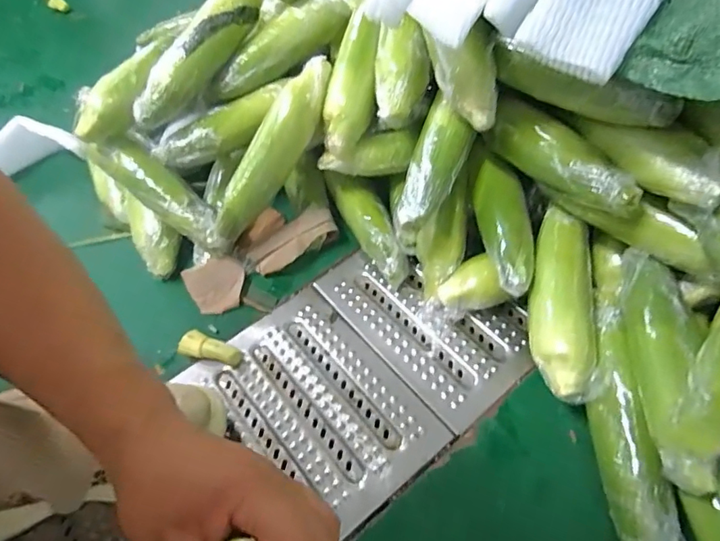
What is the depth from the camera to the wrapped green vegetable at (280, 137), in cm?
56.0
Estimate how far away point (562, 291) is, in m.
0.45
